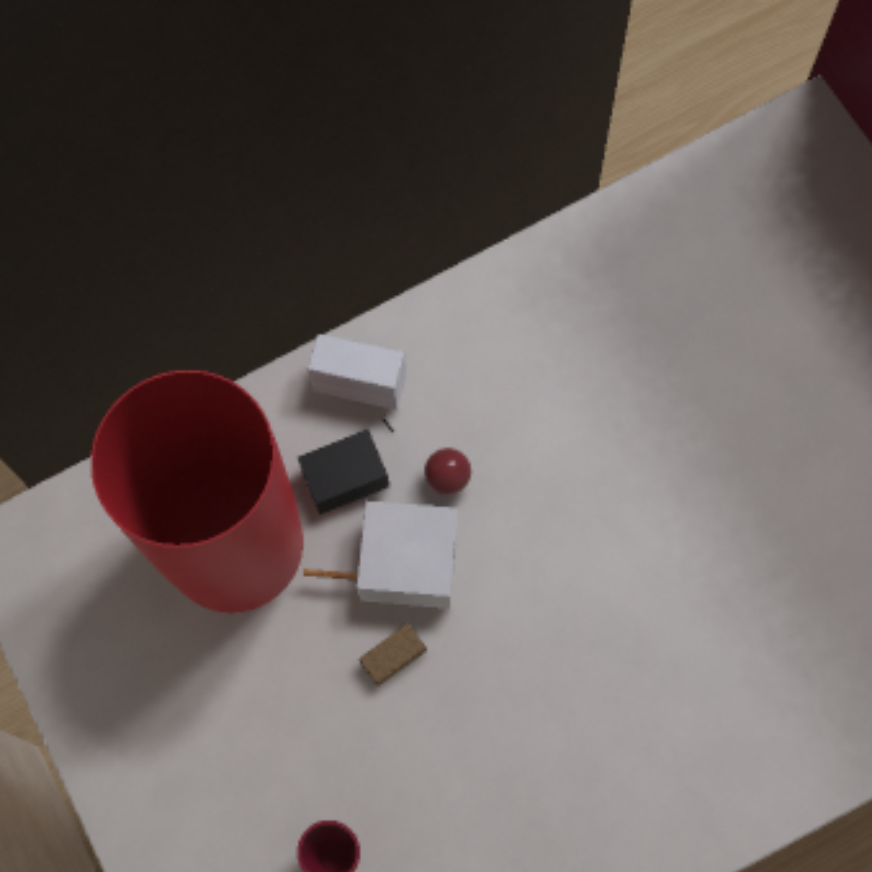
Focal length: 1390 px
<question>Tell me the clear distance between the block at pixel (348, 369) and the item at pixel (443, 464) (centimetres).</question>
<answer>5.7</answer>
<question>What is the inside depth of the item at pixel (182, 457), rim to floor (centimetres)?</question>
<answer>22.0</answer>
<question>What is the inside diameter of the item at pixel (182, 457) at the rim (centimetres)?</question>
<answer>12.8</answer>
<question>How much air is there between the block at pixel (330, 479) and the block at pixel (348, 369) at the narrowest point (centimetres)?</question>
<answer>3.3</answer>
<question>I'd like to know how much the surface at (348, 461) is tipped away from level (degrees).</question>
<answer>0</answer>
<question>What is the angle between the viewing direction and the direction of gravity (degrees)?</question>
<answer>20</answer>
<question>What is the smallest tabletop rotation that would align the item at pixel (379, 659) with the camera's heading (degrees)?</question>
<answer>56</answer>
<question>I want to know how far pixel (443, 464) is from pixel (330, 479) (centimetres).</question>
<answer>9.6</answer>
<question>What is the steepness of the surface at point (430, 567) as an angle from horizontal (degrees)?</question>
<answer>0</answer>
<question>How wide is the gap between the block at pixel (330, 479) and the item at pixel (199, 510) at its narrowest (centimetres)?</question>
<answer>1.6</answer>
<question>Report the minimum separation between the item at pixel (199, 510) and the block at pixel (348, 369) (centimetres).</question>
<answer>9.1</answer>
